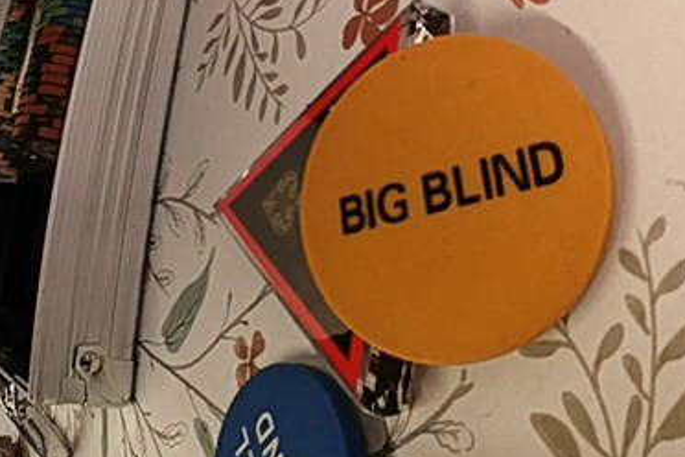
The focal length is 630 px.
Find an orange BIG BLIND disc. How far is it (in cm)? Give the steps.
Pixel: (459, 187)
Edges: (456, 35), (456, 363)
Size in pixels = 363 − 35 = 328 px
Actual size ≈ 4.7 cm
Depth = focal length × actual size ÷ size in pixels = 630 × 4.7 ÷ 328 = 9.0 cm
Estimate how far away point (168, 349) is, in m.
0.171
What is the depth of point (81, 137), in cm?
17.8
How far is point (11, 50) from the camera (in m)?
0.309
